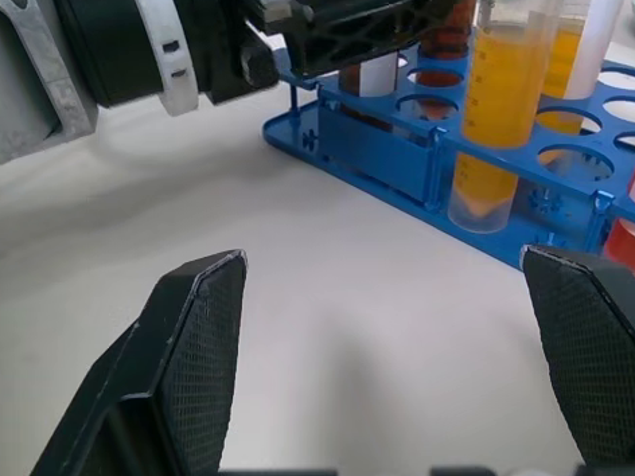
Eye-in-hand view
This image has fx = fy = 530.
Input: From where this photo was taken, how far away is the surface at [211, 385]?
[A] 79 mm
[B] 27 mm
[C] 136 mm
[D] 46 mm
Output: A
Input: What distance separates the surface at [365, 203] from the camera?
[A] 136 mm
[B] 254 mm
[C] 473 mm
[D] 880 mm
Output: B
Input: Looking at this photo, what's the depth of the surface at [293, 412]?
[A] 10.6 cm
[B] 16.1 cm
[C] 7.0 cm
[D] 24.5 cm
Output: B
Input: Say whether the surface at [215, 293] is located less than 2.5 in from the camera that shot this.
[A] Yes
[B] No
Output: B
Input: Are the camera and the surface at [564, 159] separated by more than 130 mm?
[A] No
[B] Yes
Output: B
